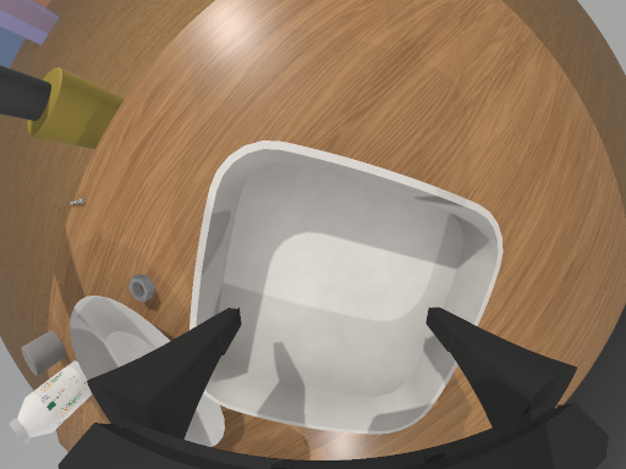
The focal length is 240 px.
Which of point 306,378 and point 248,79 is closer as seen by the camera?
point 248,79

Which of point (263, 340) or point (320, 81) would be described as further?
point (263, 340)

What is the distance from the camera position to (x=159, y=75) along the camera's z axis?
0.465 feet

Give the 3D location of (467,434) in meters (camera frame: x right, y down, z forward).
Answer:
(0.193, 0.250, 0.186)

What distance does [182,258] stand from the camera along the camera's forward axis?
0.160 m

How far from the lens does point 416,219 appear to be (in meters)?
0.152

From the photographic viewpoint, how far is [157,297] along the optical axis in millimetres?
165

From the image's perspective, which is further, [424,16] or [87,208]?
[87,208]

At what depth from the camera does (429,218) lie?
151 millimetres

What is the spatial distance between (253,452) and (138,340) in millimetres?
175

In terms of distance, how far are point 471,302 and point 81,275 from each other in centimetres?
33.9

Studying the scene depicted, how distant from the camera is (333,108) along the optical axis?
0.146 meters

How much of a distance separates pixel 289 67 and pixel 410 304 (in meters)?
0.189

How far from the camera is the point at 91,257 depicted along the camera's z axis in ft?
0.532

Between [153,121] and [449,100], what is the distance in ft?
0.744

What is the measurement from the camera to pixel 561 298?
162mm

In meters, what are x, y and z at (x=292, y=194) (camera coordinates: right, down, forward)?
(-0.013, -0.025, 0.151)
